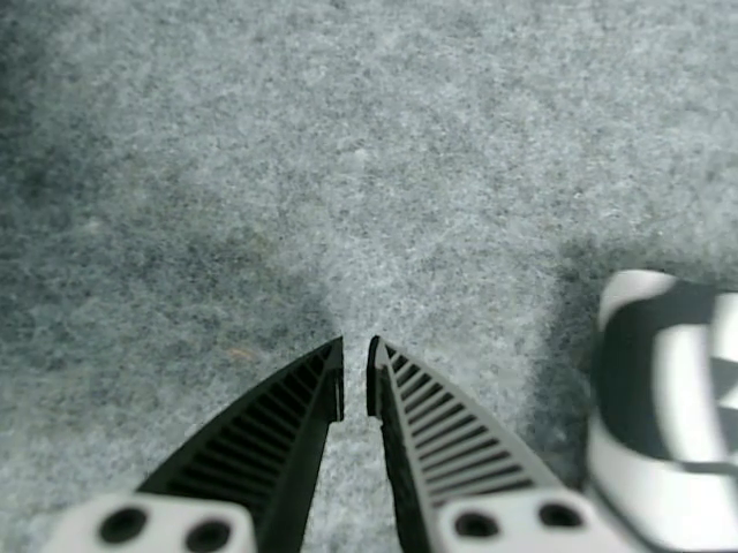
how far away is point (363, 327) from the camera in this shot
13.8 centimeters
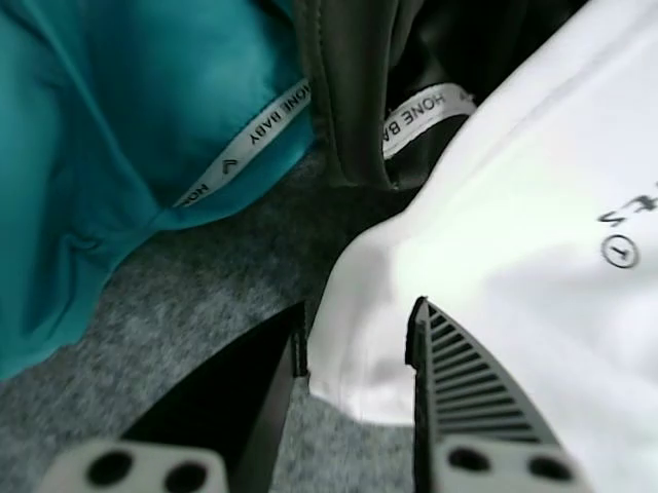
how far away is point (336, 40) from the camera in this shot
11.0 centimeters
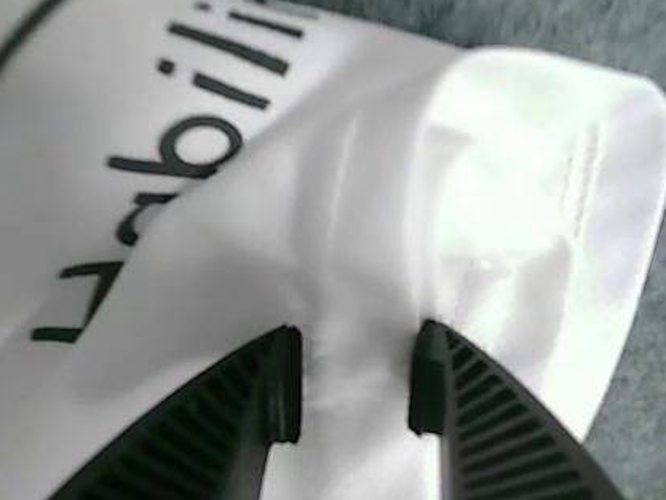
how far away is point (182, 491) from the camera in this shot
9.0 centimeters
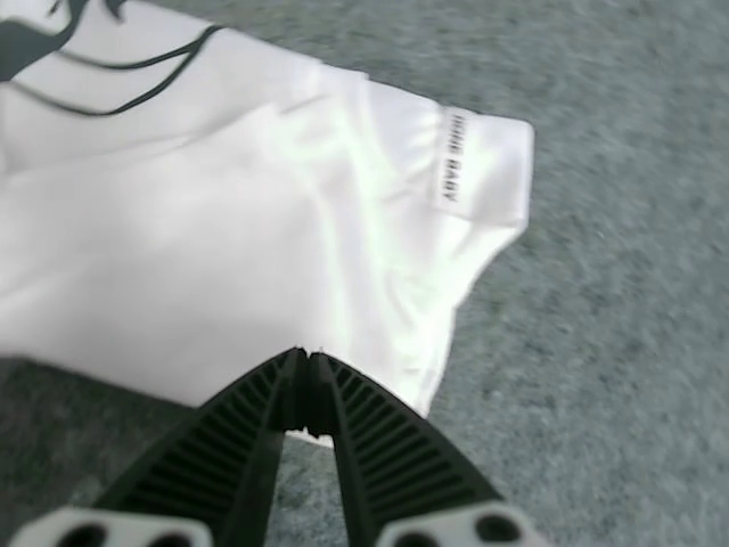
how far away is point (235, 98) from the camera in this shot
17.8 centimeters
